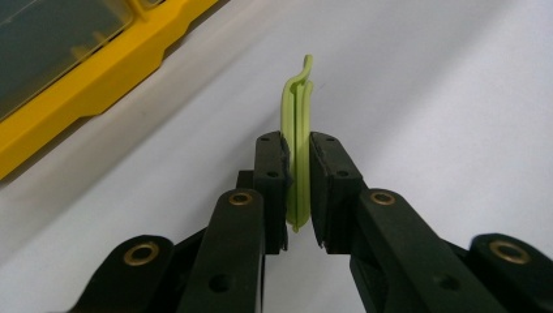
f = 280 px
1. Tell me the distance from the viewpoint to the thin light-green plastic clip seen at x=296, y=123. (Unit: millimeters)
94 millimeters.
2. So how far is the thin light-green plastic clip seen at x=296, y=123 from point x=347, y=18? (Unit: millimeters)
134 millimeters.
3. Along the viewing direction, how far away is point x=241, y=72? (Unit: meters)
0.181 meters.
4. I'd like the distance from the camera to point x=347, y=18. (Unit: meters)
0.191 meters.
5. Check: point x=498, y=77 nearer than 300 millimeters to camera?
Yes.
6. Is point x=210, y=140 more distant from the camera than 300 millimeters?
No.
